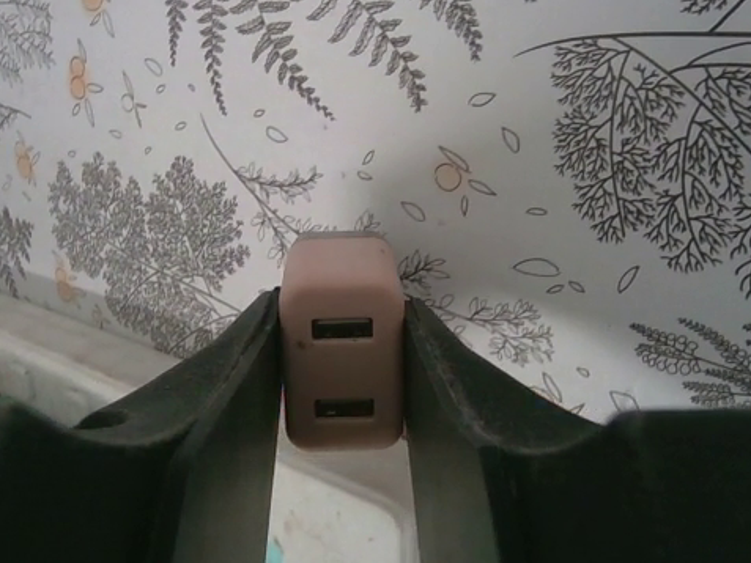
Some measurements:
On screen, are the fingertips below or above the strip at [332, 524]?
above
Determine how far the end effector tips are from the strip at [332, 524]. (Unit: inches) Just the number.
2.5
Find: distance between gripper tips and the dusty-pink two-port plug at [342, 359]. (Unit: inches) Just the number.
0.9
